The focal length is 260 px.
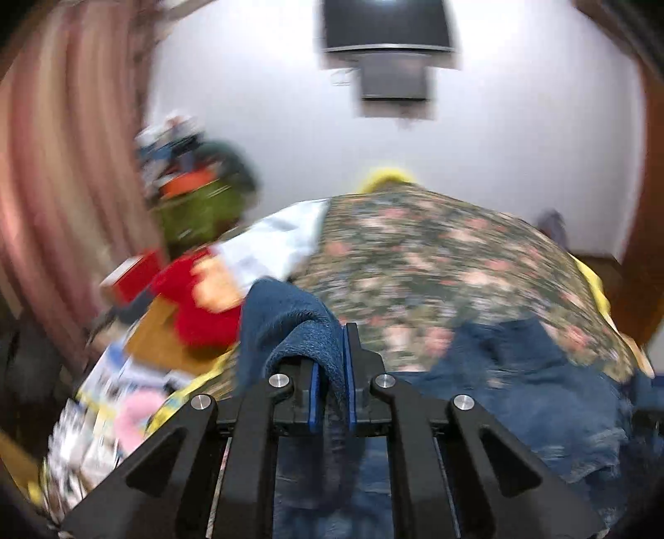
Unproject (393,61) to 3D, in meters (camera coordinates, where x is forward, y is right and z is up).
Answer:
(0.988, 0.318, 1.084)

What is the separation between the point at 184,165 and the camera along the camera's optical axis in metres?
1.18

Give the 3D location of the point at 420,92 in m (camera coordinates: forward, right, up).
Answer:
(1.056, 0.460, 0.920)

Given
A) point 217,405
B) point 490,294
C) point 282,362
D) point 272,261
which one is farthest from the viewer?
point 272,261

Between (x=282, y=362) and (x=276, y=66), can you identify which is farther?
(x=276, y=66)

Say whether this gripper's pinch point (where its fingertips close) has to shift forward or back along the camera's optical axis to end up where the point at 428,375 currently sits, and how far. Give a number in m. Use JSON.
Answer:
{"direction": "forward", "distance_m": 0.194}

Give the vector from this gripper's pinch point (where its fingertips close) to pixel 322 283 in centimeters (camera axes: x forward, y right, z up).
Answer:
(38.3, -2.1, 0.2)

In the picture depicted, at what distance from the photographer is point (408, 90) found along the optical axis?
1.06m

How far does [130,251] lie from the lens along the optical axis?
124.1 cm

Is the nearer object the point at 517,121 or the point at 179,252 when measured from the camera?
the point at 517,121

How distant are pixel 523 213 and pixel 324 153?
1.36 m

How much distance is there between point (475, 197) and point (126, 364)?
71.91 inches

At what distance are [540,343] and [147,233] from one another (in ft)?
6.08

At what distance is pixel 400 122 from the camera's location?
123.5cm

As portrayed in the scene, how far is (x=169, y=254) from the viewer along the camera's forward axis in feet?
4.92

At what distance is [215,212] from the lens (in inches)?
54.83

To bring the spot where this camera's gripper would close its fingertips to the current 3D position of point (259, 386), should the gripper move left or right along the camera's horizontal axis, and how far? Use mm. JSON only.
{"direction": "left", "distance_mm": 23}

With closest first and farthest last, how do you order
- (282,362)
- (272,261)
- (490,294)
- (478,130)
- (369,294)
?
(282,362)
(490,294)
(369,294)
(272,261)
(478,130)

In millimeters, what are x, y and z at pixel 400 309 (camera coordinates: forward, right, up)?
(436, 119, -75)

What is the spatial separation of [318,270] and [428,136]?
3.816 ft

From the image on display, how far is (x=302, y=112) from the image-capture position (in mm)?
1308

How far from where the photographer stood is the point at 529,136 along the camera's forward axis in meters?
1.04

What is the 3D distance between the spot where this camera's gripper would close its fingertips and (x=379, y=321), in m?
0.32

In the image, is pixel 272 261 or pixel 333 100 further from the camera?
pixel 333 100

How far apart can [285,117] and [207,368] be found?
4.684 ft

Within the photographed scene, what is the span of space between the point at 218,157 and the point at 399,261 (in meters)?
1.28

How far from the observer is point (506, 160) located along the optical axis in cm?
117.8
